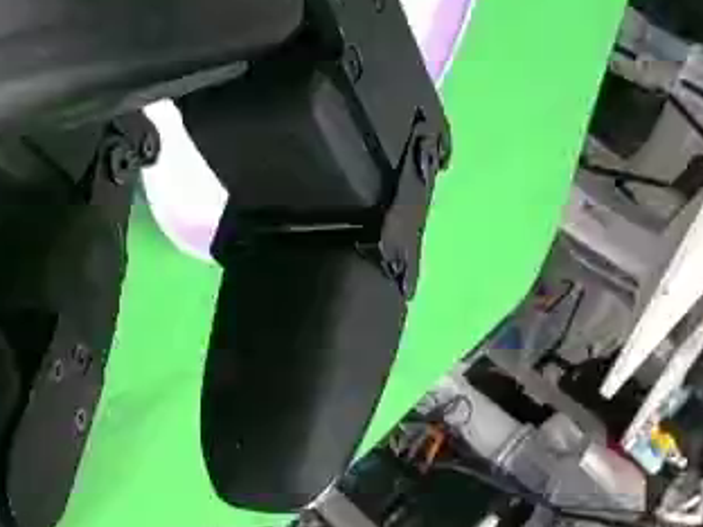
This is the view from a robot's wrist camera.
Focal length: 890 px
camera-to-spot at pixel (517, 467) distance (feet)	9.7
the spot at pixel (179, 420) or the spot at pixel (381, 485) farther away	spot at pixel (381, 485)
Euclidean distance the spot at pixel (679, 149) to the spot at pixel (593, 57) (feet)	8.6
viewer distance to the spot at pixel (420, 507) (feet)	9.3
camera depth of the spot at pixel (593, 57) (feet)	2.2
